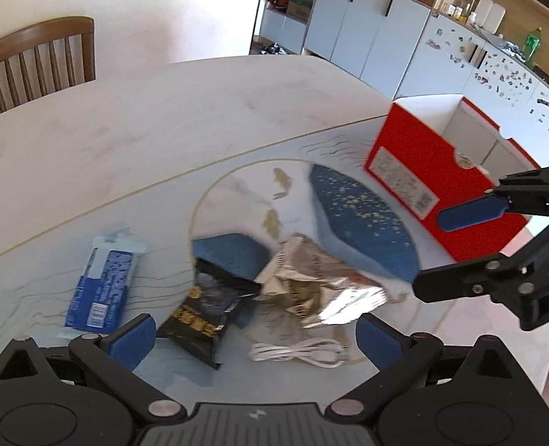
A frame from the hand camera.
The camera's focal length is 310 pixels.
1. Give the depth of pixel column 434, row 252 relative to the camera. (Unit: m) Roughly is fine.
0.34 m
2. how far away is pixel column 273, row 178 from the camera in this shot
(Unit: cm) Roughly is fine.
36 cm
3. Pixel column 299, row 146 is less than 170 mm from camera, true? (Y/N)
N
